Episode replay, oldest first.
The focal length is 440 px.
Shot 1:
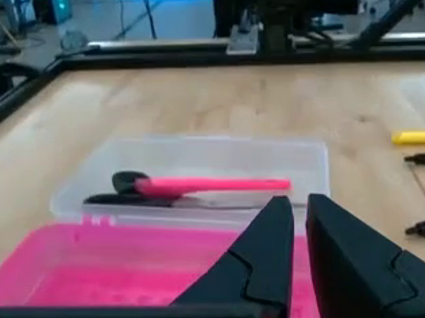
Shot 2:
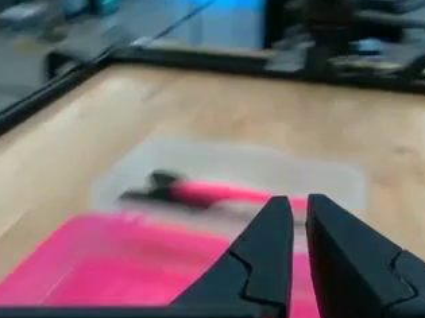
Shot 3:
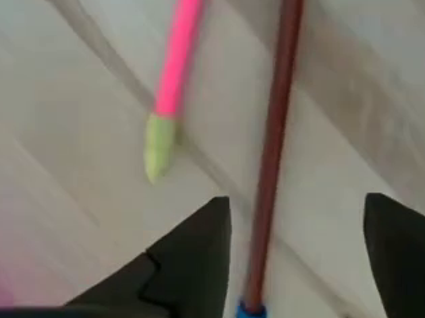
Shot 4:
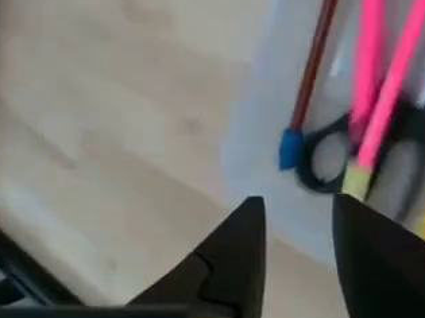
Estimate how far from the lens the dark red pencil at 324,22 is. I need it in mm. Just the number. 217
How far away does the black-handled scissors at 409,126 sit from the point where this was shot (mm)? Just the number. 193
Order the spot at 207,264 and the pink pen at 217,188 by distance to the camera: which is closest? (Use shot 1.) spot at 207,264
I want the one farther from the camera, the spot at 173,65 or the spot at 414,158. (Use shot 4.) spot at 173,65
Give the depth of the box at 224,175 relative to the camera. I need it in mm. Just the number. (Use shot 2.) 437
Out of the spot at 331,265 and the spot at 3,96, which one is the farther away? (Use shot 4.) spot at 3,96
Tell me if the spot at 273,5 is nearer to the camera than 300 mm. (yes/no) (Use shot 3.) yes
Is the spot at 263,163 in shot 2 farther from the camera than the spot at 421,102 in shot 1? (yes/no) no
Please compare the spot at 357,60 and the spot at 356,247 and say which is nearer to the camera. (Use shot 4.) spot at 356,247
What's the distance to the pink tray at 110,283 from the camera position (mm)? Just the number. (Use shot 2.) 320
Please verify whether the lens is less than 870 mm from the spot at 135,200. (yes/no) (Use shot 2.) yes
